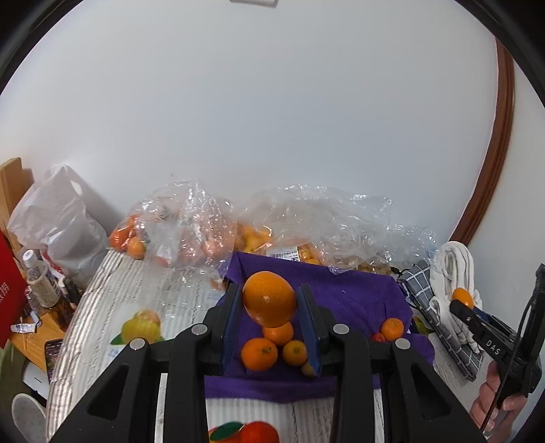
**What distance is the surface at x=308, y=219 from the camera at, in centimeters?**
39.6

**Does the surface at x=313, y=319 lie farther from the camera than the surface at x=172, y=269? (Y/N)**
N

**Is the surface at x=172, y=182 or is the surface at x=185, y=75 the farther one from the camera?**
surface at x=172, y=182

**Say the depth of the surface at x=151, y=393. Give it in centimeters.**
5.1

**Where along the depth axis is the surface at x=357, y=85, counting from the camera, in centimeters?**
29.5

